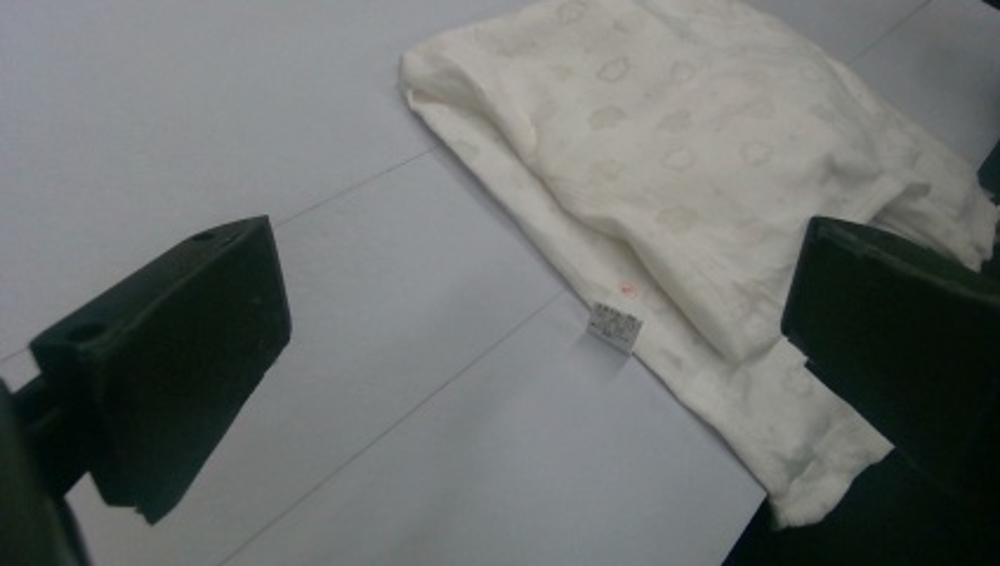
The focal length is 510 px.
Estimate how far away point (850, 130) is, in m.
0.255
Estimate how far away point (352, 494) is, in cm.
15.9
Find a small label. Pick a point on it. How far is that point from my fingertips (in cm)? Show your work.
Where the fingertips would meet: at (522, 260), depth ≈ 10.8 cm
Small label: at (614, 326), depth ≈ 19.7 cm
Ahead = object depth − fingertip depth = 19.7 − 10.8 = 8.9 cm
Right of the fingertips ≈ 3.9 cm
Down from the fingertips ≈ 2.1 cm
Total distance = √(ahead² + right² + down²) = √(8.9² + 3.9² + 2.1²) = 9.9 cm
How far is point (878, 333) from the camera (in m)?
0.072
